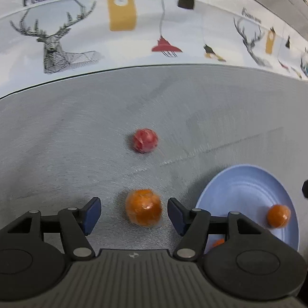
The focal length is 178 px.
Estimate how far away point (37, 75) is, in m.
0.28
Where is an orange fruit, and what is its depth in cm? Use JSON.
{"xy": [278, 216], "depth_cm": 17.7}
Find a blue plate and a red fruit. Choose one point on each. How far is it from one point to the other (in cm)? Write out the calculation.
Blue plate: at (242, 186), depth ≈ 21.5 cm
Red fruit: at (145, 143), depth ≈ 21.7 cm
Gap in the image plane ≈ 14.9 cm
Depth gap = 21.7 - 21.5 = 0.2 cm
Distance = √(gap in the image plane² + depth gap²) = √(14.9² + 0.2²) = 14.9 cm
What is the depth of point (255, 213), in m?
0.20
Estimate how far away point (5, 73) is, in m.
0.27
